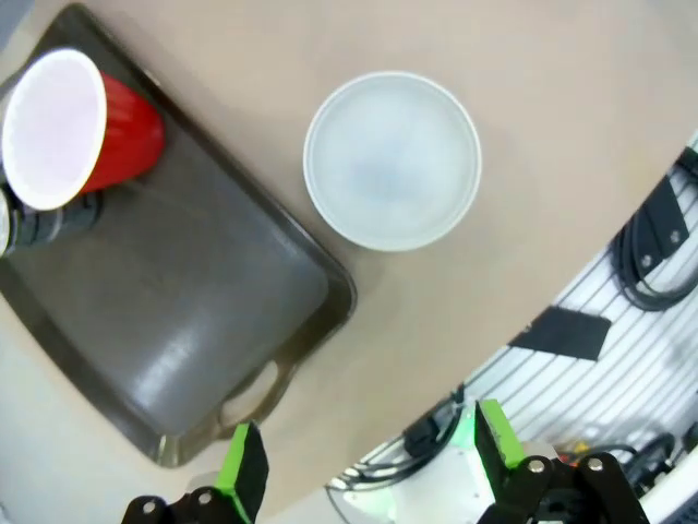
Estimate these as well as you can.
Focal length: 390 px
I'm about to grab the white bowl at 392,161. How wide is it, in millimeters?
Approx. 121 millimeters.
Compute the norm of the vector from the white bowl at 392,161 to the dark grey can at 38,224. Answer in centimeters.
Approx. 26.1 centimeters.
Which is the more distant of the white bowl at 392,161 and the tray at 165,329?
The tray.
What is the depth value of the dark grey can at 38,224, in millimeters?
Approx. 210 millimeters.
